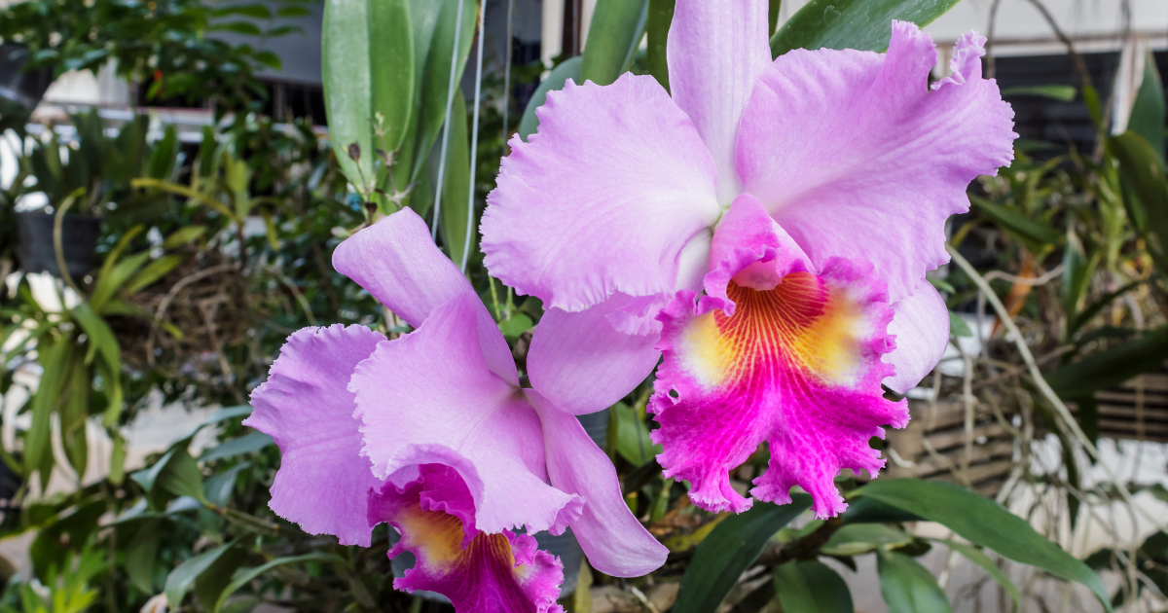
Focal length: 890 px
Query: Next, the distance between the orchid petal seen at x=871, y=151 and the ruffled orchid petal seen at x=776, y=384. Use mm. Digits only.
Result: 65
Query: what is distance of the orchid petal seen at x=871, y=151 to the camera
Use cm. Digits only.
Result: 23.0
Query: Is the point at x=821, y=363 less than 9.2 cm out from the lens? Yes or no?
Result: No
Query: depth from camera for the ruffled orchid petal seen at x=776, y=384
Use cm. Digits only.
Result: 22.3
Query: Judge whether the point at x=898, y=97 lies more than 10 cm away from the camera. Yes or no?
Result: Yes
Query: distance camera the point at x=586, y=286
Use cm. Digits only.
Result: 21.1
